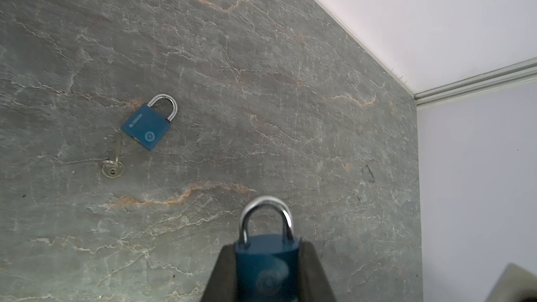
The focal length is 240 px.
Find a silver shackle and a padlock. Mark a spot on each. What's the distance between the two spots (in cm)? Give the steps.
Silver shackle: at (265, 201), depth ≈ 8.9 cm
Padlock: at (265, 253), depth ≈ 8.4 cm
Offset in the image plane ≈ 1.5 cm
Depth offset = 8.9 − 8.4 = 0.5 cm
Total distance = √(offset in the image plane² + depth offset²) = √(1.5² + 0.5²) = 1.6 cm
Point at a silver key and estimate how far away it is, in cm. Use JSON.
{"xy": [112, 166], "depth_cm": 24.6}
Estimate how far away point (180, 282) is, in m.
0.264
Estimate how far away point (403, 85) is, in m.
0.702
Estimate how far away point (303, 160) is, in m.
0.408
